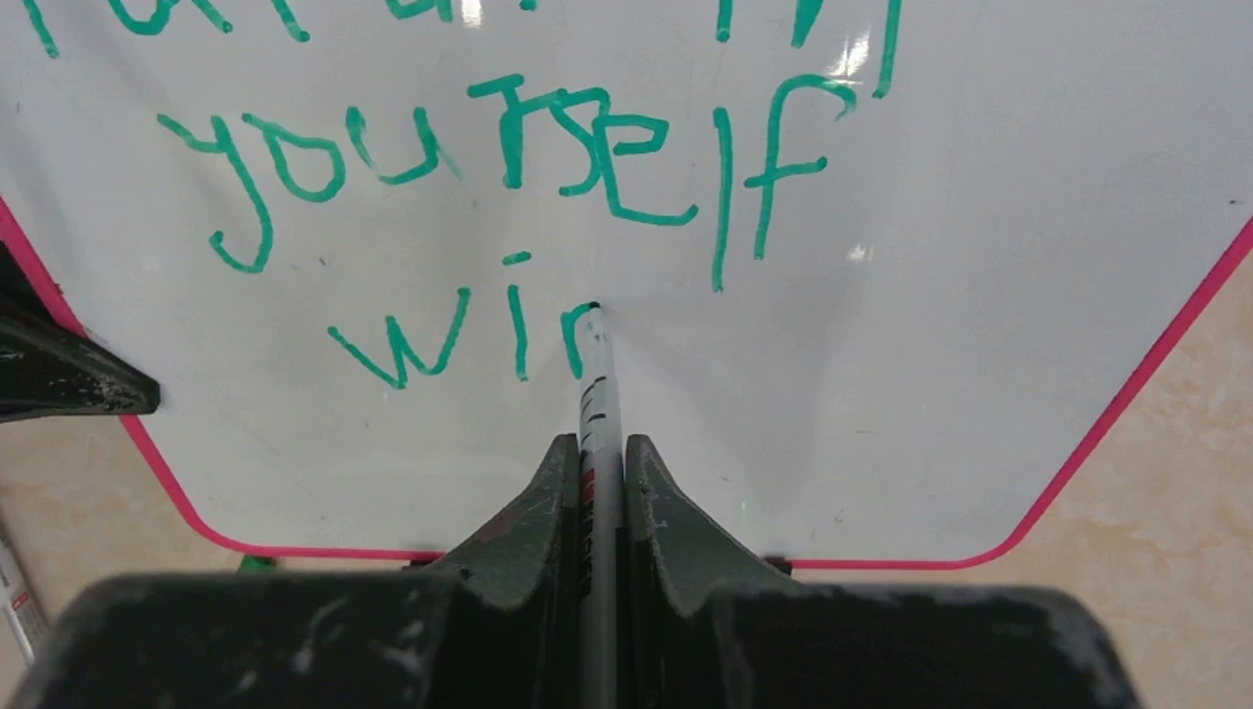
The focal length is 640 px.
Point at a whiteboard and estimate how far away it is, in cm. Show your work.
Pixel: (890, 206)
Edges: (36, 282), (1219, 282)
Size in the image = 1219 - 36 = 1183 px
Real size ≈ 34.7 cm
Distance from the camera = focal length * real size / size in the image = 640 * 34.7 / 1183 = 18.8 cm
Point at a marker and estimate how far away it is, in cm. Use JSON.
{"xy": [602, 525], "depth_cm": 9.6}
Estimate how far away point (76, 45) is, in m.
0.142
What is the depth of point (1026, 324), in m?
0.198
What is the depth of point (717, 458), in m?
0.238
